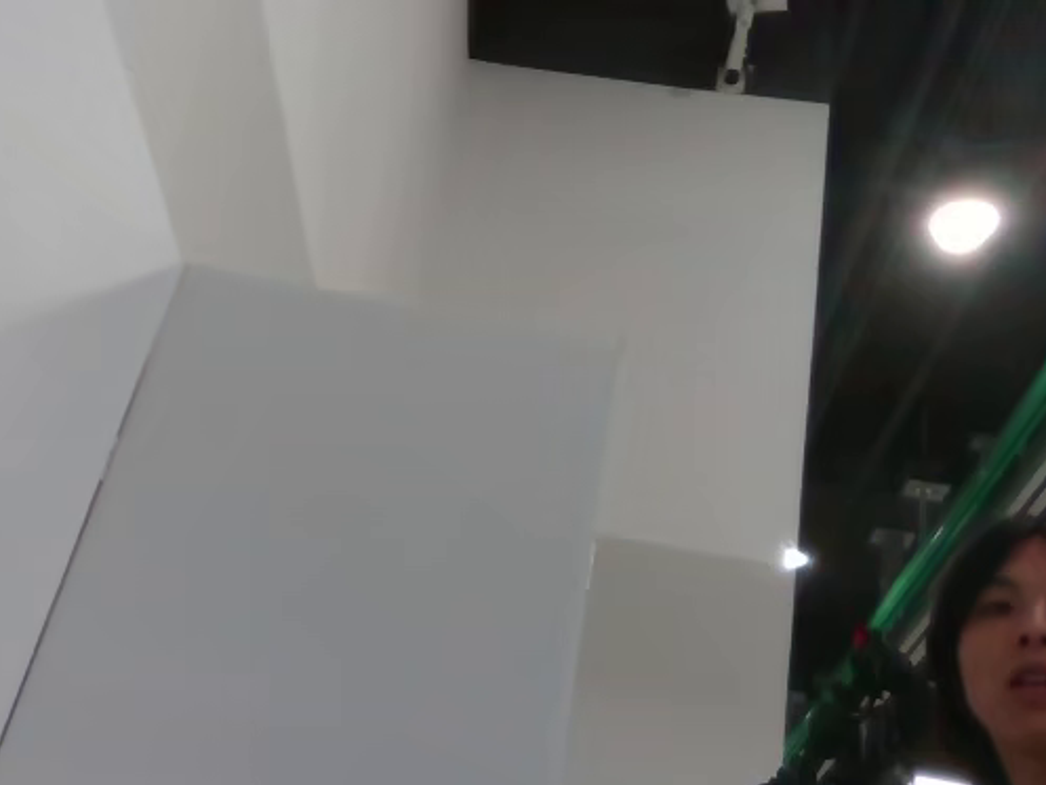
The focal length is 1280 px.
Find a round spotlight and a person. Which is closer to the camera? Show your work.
Round spotlight: at (967, 219), depth ≈ 351.6 cm
Person: at (1013, 697), depth ≈ 109.7 cm
Depths: 109.7 < 351.6
Closer to the camera: person
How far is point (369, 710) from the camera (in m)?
0.932
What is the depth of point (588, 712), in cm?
200.3
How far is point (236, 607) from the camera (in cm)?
97.1
